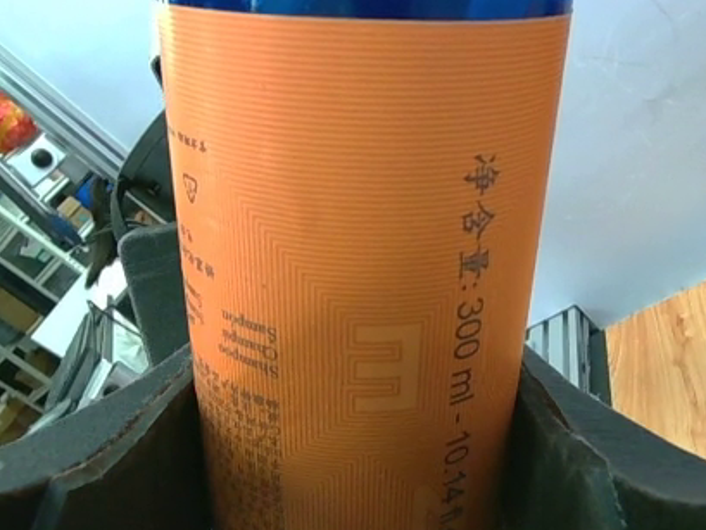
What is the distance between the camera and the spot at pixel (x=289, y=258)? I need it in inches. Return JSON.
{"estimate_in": 3.0}
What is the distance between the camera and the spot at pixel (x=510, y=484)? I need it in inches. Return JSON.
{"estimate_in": 4.4}
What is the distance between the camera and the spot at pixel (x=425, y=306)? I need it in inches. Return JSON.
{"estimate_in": 3.1}
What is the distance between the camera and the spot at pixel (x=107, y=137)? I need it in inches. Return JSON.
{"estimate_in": 32.8}
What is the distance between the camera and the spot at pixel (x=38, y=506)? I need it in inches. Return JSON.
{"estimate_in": 2.6}
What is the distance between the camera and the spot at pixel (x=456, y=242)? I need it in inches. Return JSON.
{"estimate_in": 3.0}
